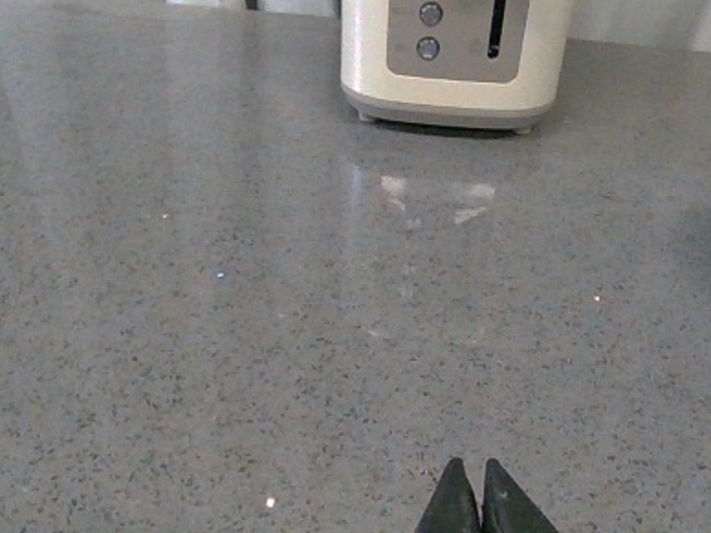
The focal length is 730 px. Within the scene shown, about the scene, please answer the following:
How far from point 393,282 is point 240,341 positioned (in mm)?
93

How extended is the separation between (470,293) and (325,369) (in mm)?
99

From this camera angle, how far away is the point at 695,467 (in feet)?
0.91

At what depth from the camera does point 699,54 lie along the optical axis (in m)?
0.74

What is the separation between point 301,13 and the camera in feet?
2.52

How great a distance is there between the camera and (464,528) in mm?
80

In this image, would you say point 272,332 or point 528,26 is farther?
point 528,26

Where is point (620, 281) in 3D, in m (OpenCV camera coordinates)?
(0.148, 0.008, 0.401)

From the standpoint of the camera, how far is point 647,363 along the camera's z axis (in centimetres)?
33.5

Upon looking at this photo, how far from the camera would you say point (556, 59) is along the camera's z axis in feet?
1.64

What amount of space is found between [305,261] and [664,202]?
249 millimetres

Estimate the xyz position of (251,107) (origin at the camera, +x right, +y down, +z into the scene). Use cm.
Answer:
(-8.0, -12.4, 59.0)

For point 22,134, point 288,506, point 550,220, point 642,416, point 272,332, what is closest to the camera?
point 288,506

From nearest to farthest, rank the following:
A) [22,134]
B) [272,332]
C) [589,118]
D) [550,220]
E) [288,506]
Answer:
[288,506]
[272,332]
[550,220]
[22,134]
[589,118]

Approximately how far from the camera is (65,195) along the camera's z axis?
474 millimetres

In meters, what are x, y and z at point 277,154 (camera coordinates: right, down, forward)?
(-0.054, -0.078, 0.530)

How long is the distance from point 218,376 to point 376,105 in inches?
10.08

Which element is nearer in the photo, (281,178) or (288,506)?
(288,506)

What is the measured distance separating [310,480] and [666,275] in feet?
0.81

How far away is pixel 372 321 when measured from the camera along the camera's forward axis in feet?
1.20

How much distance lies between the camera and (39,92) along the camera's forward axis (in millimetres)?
595

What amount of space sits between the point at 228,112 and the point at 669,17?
0.45m

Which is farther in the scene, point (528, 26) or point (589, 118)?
point (589, 118)
